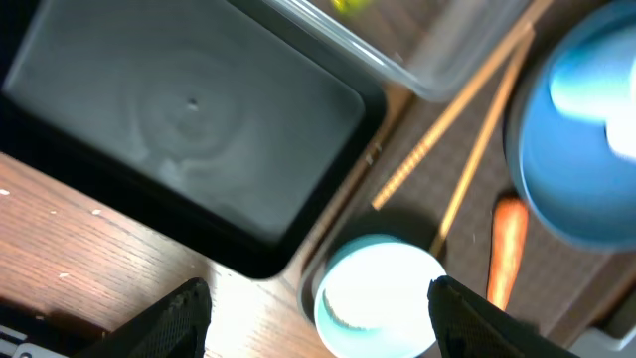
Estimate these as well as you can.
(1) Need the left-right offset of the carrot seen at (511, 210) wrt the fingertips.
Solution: 17.7 centimetres to the right
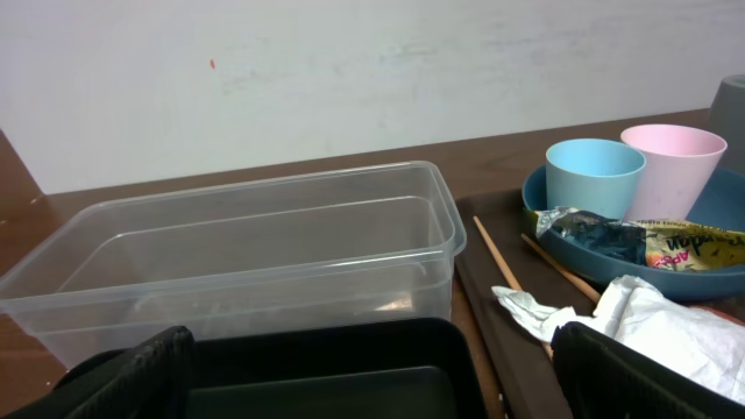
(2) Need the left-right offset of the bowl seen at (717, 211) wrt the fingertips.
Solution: 31.1 centimetres to the right
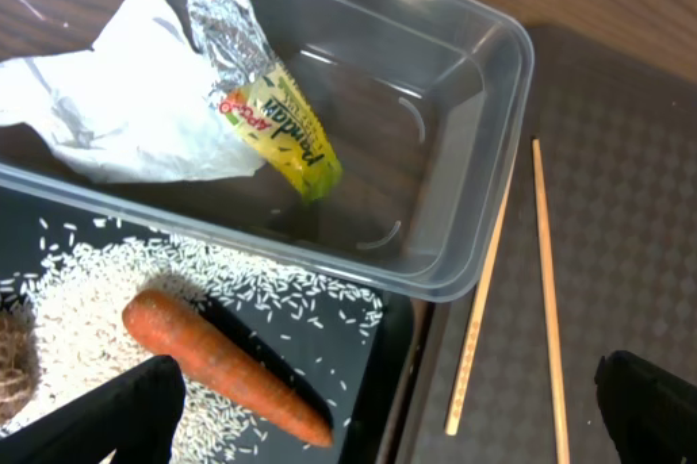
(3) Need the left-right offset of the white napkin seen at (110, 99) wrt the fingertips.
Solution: 15.0 centimetres to the left
